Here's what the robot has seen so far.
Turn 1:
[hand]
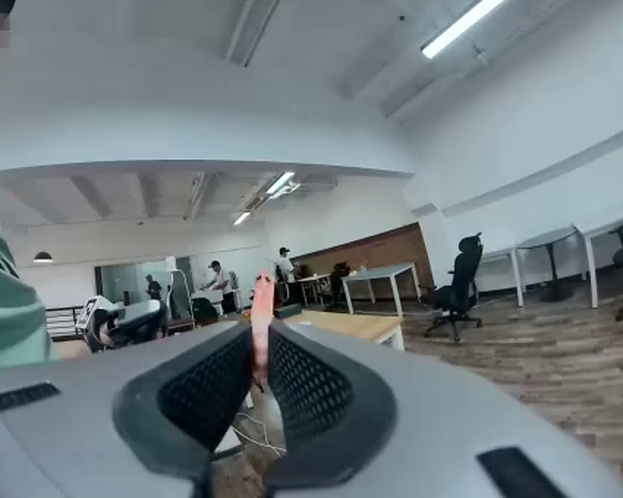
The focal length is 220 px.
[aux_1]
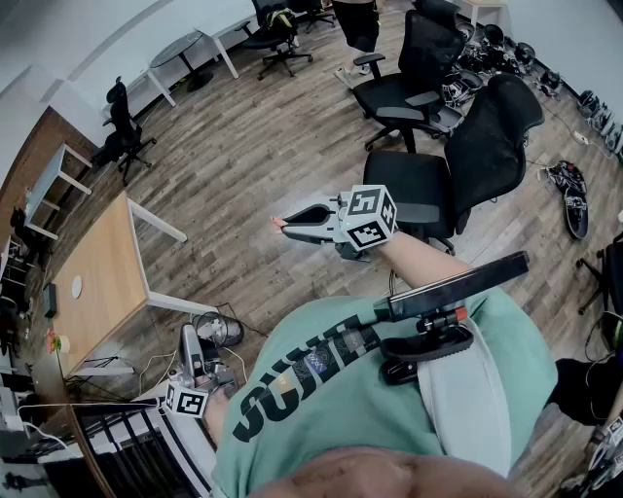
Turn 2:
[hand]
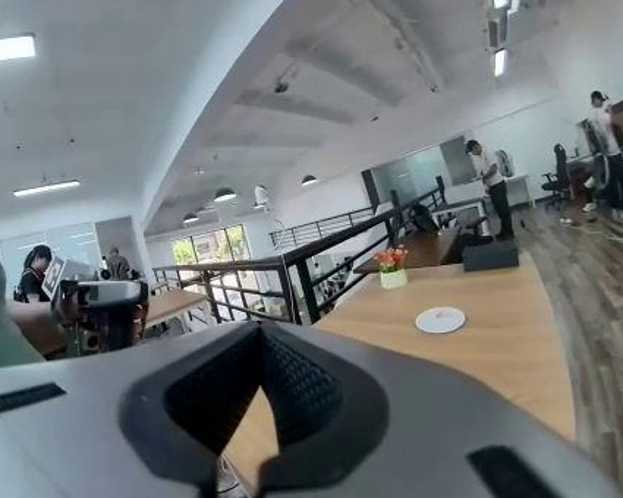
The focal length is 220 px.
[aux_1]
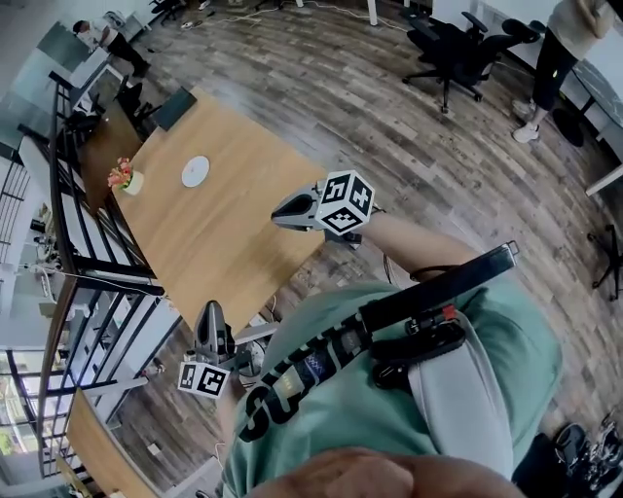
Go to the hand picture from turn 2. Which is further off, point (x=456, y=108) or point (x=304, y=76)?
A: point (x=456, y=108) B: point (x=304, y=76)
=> A
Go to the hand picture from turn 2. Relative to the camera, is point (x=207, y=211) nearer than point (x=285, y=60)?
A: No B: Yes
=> A
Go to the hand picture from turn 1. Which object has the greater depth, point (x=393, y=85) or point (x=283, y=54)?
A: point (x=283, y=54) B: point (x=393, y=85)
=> B
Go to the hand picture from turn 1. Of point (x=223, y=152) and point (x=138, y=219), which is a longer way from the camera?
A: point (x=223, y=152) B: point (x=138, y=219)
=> B
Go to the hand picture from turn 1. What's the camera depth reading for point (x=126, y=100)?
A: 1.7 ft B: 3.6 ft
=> B
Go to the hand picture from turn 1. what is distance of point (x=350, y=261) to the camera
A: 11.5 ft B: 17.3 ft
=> B
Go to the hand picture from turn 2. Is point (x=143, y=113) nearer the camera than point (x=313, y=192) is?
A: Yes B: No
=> A
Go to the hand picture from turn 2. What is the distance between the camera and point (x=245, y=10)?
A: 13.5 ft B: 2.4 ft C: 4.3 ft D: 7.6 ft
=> B
